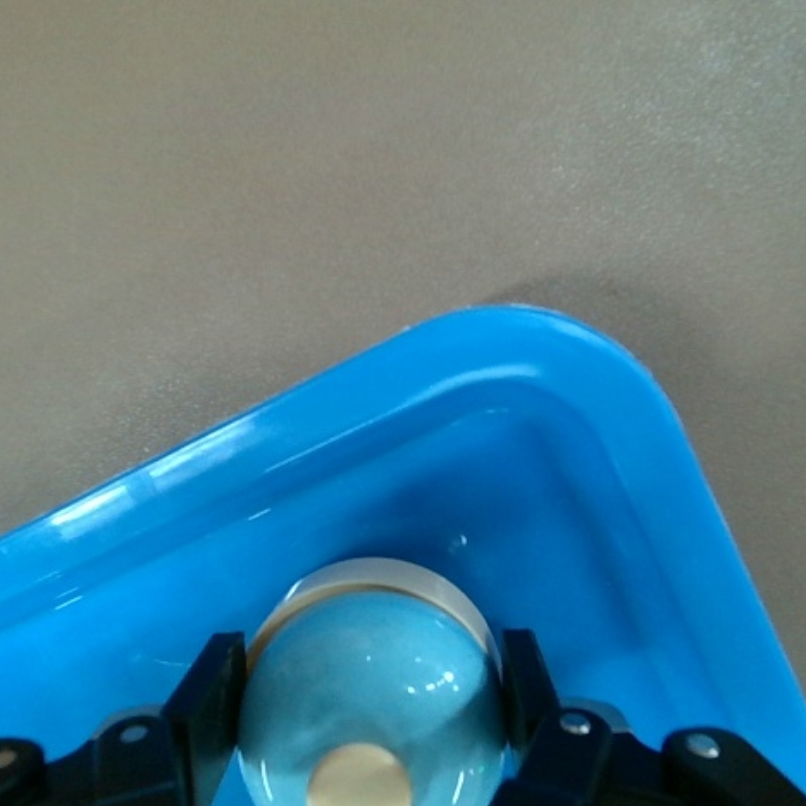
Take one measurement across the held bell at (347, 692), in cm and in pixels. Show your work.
Real size ~ 5.2 cm
Endpoints: (245, 692), (502, 692)
Size in the image = 502 - 245 = 257 px
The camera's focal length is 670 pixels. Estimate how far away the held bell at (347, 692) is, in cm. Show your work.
Distance = focal length * real size / size in the image = 670 * 5.2 / 257 = 13.6 cm
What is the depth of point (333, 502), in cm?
16.8
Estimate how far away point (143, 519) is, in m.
0.146
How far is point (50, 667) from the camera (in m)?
0.190
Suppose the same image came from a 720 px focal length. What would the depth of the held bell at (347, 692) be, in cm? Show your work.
Distance = focal length * real size / size in the image = 720 * 5.2 / 257 = 14.6 cm
